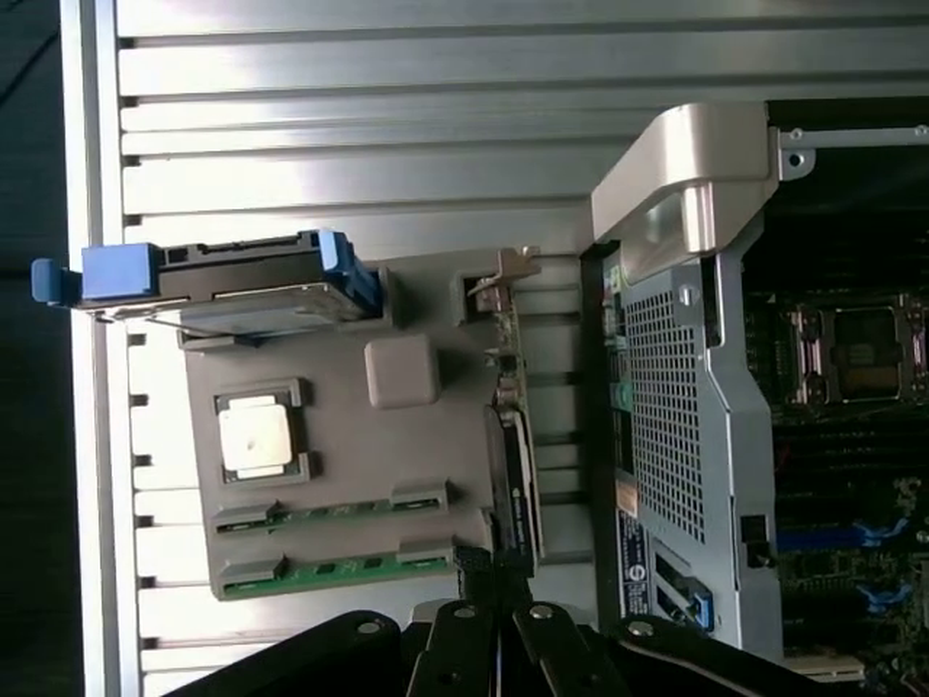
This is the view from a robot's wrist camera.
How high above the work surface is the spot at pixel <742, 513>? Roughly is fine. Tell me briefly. Its height is 157 mm.
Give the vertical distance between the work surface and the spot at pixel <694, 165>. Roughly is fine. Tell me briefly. Its height is 162 mm.
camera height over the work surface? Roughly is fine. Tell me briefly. It's 373 mm up.
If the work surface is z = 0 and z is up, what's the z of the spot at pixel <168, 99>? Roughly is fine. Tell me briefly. It's 0 mm up.
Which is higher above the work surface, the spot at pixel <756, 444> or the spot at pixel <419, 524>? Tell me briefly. It's the spot at pixel <756, 444>.
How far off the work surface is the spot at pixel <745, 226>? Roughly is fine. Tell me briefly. It's 149 mm up.
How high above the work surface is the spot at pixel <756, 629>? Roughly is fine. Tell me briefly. Its height is 155 mm.
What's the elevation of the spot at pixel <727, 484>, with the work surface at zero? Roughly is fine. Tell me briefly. It's 156 mm up.
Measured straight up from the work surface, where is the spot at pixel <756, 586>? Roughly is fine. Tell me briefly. Its height is 156 mm.
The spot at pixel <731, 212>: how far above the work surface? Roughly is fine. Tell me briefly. Its height is 160 mm.
